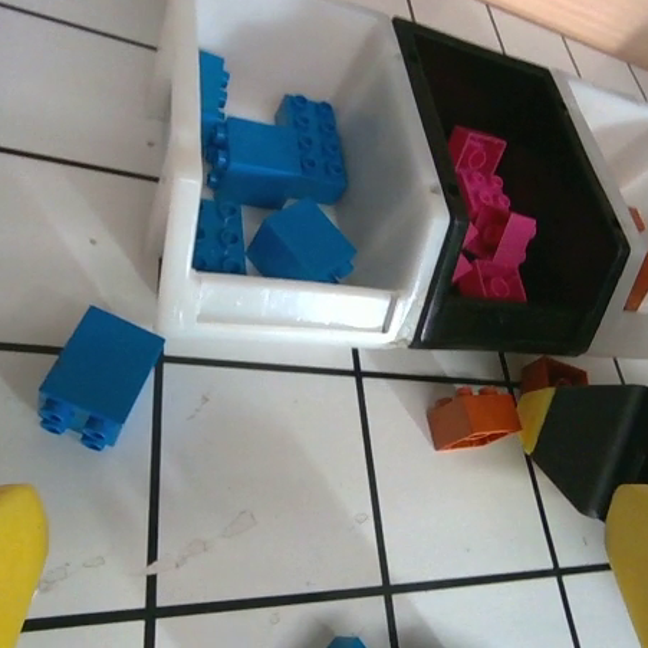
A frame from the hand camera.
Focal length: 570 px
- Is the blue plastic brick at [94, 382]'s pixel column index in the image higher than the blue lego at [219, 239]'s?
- No
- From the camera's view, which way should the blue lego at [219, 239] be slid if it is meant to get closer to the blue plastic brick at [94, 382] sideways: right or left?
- Left
